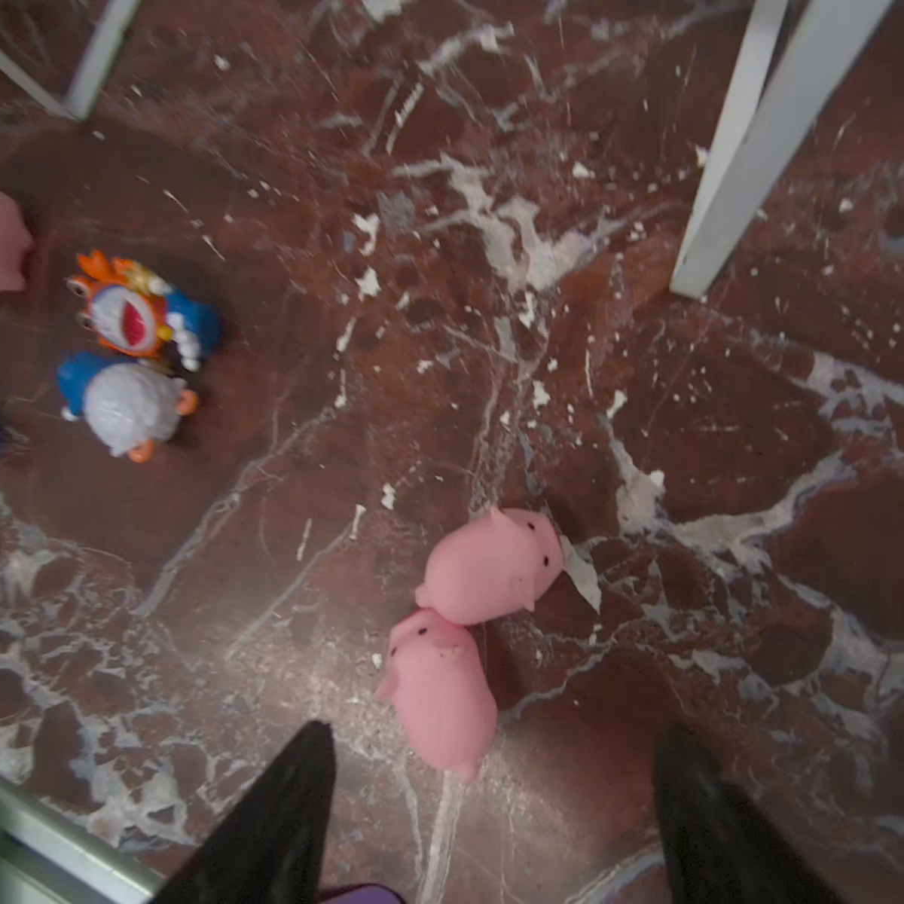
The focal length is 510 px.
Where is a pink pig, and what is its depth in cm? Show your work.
Pixel: (433, 685)
Edges: (402, 725), (482, 667)
Apparent size = sqrt((482 - 402)^2 + (725 - 667)^2) = 99 px
Real size: about 2.9 cm
Depth = focal length * real size / apparent size = 510 * 2.9 / 99 = 14.9 cm
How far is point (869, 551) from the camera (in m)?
0.172
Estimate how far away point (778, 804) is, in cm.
16.4
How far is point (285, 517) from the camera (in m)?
0.197
